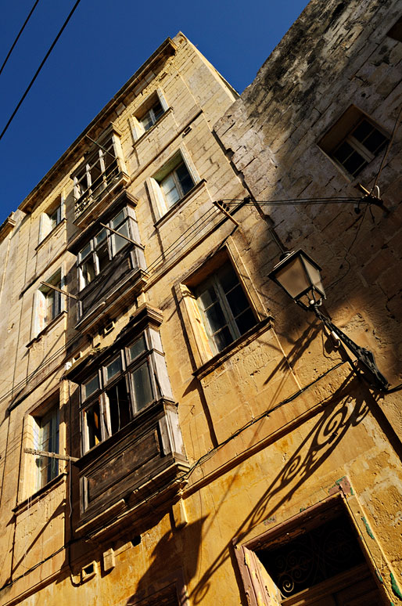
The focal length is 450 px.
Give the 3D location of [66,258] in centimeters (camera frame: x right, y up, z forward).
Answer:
(-381, 125, 1276)

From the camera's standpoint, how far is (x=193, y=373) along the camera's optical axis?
6.82 meters

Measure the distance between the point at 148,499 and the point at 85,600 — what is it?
1831mm

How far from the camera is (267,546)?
494 centimetres

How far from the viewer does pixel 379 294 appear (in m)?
5.16

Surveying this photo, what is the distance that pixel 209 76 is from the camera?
11.2 meters

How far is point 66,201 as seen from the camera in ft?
49.8

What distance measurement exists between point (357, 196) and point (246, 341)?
2477mm

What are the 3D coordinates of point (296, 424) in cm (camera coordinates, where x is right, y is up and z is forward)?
(111, -142, 525)

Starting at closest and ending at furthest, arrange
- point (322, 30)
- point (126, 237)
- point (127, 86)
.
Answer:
point (322, 30)
point (126, 237)
point (127, 86)

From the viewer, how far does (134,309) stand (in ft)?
28.9

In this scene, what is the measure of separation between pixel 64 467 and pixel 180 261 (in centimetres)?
436

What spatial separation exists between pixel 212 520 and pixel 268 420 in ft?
4.57

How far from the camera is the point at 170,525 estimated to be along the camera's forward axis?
595 cm

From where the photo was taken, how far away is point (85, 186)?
1448cm

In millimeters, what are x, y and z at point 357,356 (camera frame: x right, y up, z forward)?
(1599, -549, 4605)

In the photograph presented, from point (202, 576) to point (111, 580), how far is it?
68.5 inches

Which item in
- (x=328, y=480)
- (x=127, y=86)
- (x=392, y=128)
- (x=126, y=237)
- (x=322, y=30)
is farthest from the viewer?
(x=127, y=86)

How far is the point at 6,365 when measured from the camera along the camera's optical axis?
12.4 metres

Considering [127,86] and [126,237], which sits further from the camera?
[127,86]

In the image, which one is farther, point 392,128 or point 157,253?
point 157,253

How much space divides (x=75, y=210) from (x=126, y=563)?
10.4m

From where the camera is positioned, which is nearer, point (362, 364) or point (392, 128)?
point (362, 364)
